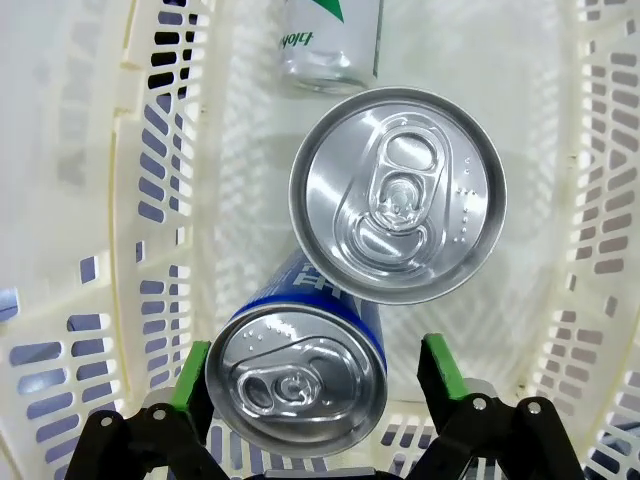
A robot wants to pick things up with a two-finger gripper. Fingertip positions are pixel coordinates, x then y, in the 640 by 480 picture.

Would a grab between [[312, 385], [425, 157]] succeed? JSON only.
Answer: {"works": false, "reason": "finger_hits_object"}

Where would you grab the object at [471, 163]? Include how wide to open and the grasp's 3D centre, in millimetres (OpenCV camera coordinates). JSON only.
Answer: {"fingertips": [[325, 286], [455, 94]], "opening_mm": 75, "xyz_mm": [23, -17, 111]}

